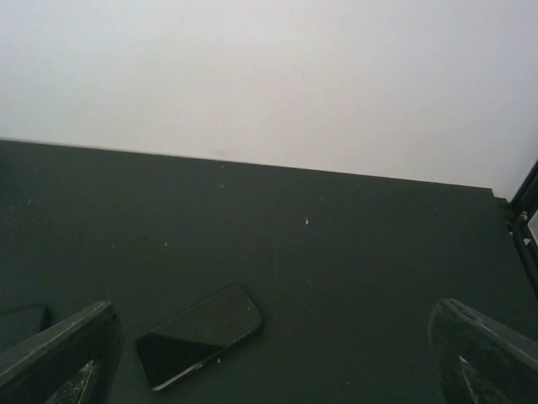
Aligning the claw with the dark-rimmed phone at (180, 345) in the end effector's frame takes 10.9 cm left and 25.5 cm down.
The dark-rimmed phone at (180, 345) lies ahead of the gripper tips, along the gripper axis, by 20.6 cm.
